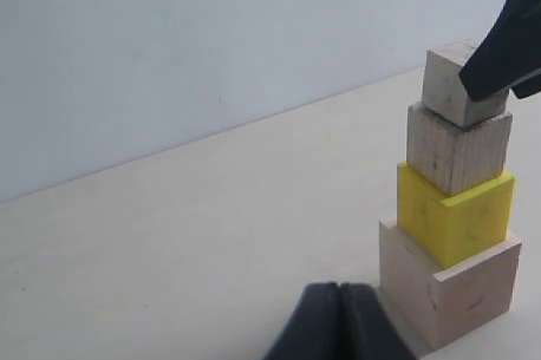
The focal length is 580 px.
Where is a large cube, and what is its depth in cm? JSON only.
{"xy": [449, 282], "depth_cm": 38.7}
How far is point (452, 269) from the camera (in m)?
0.388
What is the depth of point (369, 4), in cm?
67.8
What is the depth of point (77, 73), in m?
0.551
